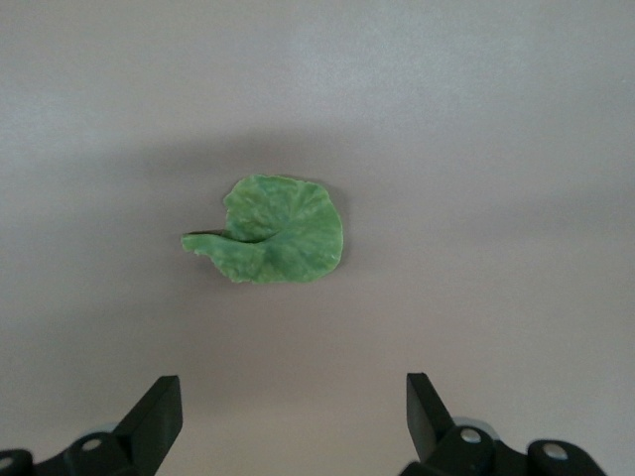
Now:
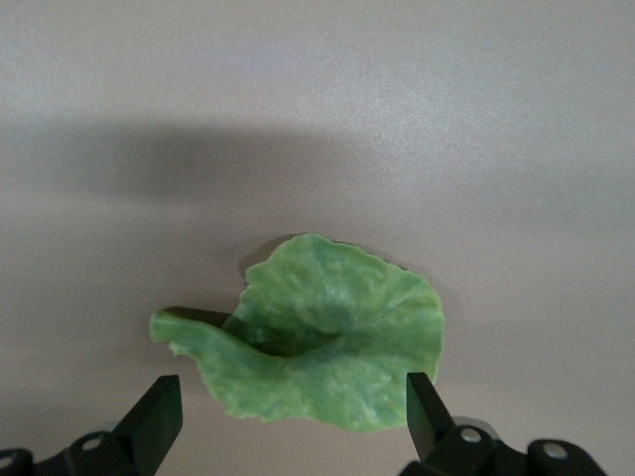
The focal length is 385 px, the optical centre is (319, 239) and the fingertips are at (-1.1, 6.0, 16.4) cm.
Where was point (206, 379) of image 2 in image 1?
[217, 265]
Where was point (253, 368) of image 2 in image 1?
[241, 254]
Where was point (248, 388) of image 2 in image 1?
[240, 265]
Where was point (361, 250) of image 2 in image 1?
[281, 177]
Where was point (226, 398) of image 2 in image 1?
[230, 273]
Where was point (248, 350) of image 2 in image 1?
[236, 244]
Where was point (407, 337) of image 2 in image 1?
[318, 220]
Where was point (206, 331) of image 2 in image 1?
[211, 238]
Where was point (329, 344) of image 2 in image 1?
[279, 233]
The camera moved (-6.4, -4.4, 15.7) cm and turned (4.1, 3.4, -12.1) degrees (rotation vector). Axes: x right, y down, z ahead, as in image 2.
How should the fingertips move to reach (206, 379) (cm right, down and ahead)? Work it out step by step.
In image 1: (217, 265)
Lens distortion: small
Without the rotation = (217, 265) rotated by (-4.1, -3.4, 12.1) degrees = (185, 268)
Shift in y = 268 - 379 = -111 px
Pixels from centre = 268 - 239 = 29 px
Depth = (focal length · move down - pixels from centre · move ahead) / shift = (385 · (-4.4) - 29 · 15.7) / (-111) = (-1694 - 455.3) / (-111) = -2149.3 / (-111) = 19.4 cm
Right of the camera = (x - centre x) · depth / focal length = (206 - 319) · 19.4 / 385 = -5.7 cm
Down from the camera = (y - centre y) · depth / focal length = (379 - 239) · 19.4 / 385 = 7.1 cm
Offset = (right, down, depth) - fingertips = (-5.7, 7.1, 19.4) - (-1.1, 6.0, 16.4) = (-4.6, 1.1, 3.0) cm
Would the fingertips close on that exact spot? no
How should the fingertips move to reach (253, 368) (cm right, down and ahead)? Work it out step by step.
In image 1: (241, 254)
Lens distortion: small
Without the rotation = (241, 254) rotated by (-4.1, -3.4, 12.1) degrees = (212, 262)
Shift in y = 262 - 368 = -106 px
Pixels from centre = 262 - 239 = 23 px
Depth = (focal length · move down - pixels from centre · move ahead) / shift = (385 · (-4.4) - 23 · 15.7) / (-106) = (-1694 - 361.1) / (-106) = -2055.1 / (-106) = 19.4 cm
Right of the camera = (x - centre x) · depth / focal length = (253 - 319) · 19.4 / 385 = -3.3 cm
Down from the camera = (y - centre y) · depth / focal length = (368 - 239) · 19.4 / 385 = 6.5 cm
Offset = (right, down, depth) - fingertips = (-3.3, 6.5, 19.4) - (-1.1, 6.0, 16.4) = (-2.2, 0.5, 3.0) cm
Would the fingertips close on that exact spot? no
